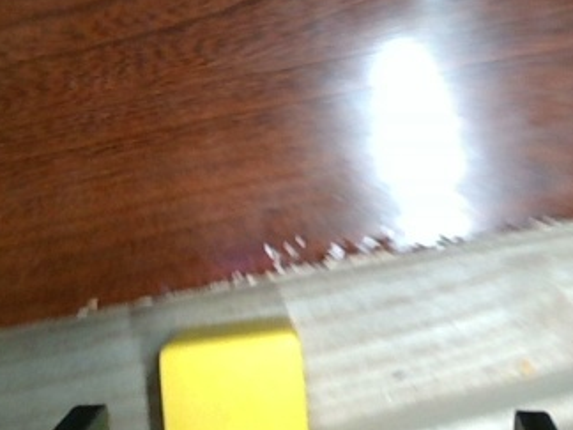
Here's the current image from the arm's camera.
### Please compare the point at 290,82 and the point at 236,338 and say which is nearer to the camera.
the point at 290,82

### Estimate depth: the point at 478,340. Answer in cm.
28.5 centimetres

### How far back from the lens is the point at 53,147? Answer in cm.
20.0 centimetres

